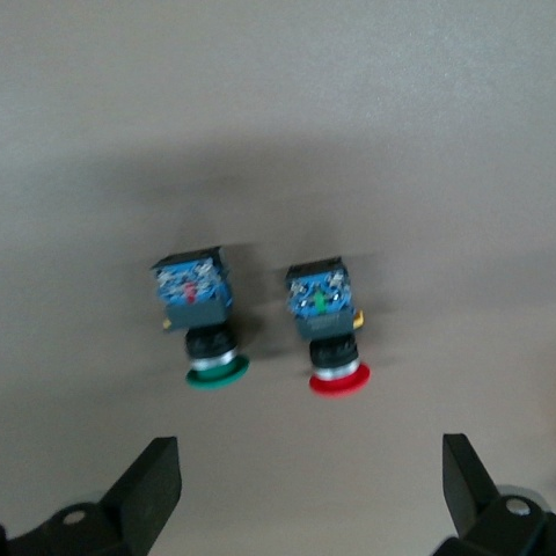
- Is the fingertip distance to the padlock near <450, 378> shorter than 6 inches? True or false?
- This image doesn't seem to have a padlock in it.
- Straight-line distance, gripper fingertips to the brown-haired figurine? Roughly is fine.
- I don't see a brown-haired figurine.
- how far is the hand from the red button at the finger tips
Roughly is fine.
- From the end effector fingertips to the red button it is 4 inches.
